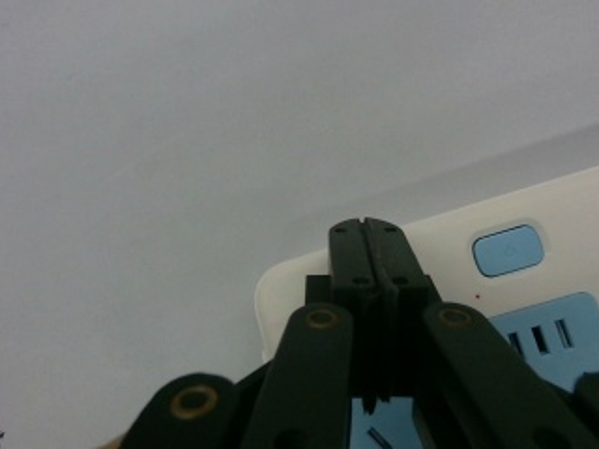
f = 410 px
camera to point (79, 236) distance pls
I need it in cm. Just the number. 17.1
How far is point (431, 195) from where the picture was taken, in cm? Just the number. 14.3
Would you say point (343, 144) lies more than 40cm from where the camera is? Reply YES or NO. NO
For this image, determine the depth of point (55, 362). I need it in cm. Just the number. 16.6
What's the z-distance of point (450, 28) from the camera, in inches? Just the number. 5.9
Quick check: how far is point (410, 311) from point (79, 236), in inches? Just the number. 5.7
